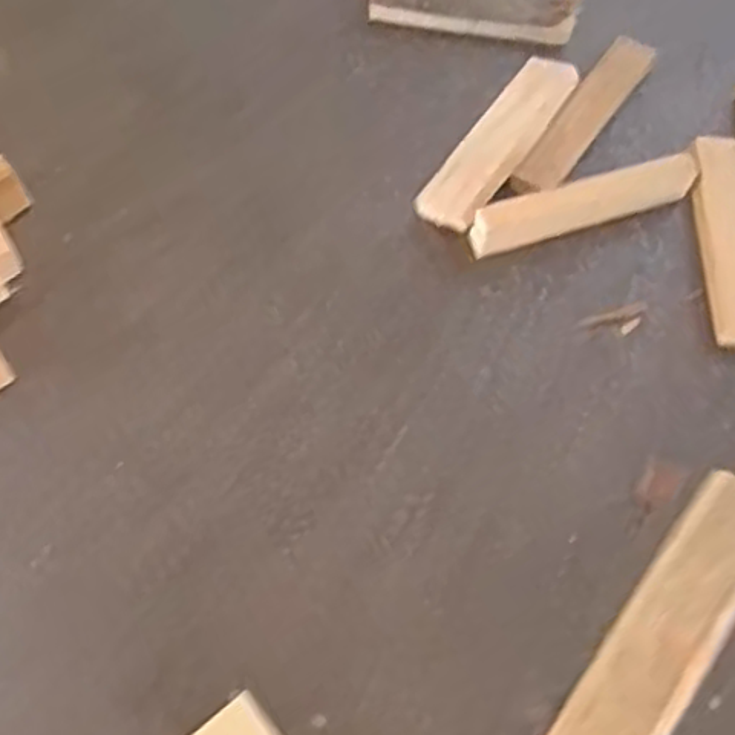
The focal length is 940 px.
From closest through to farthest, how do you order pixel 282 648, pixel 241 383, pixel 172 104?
pixel 282 648 < pixel 241 383 < pixel 172 104

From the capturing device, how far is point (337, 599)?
0.548 metres

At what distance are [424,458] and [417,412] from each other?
3.0cm

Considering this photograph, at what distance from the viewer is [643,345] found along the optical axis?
0.623 m

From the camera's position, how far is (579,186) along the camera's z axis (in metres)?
0.634

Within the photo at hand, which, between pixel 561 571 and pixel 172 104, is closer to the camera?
pixel 561 571

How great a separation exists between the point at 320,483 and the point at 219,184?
0.226m

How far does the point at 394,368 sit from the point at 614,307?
0.157m

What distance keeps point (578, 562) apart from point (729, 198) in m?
0.281

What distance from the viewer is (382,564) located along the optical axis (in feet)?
1.828

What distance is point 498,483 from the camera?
1.910ft

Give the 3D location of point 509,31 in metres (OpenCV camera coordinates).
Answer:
(0.108, -0.257, 0.715)

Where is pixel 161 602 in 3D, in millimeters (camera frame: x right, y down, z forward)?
(-118, 135, 542)

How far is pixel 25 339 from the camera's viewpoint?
0.598 m

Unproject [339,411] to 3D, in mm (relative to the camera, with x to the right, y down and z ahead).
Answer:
(-18, 27, 590)

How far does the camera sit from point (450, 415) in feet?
1.948

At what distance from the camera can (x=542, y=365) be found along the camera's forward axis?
61.2cm

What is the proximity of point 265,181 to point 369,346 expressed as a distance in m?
0.146

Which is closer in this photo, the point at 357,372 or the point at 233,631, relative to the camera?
the point at 233,631

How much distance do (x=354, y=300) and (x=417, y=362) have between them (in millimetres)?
60

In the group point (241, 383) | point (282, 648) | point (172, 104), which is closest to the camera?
point (282, 648)

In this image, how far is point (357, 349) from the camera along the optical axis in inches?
23.90
